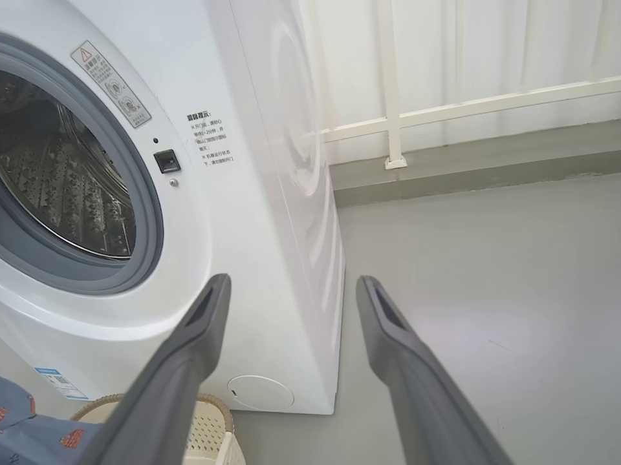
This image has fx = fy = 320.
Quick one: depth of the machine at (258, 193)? That's 27.6 cm.
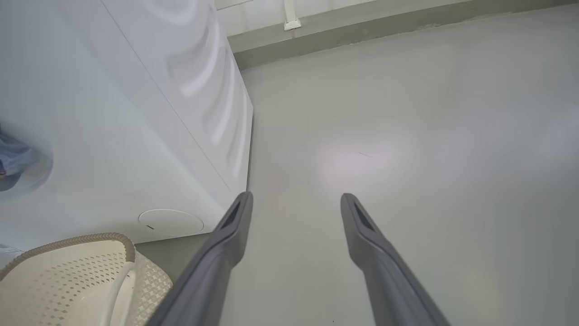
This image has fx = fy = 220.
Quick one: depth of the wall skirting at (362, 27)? That's 74.3 cm.
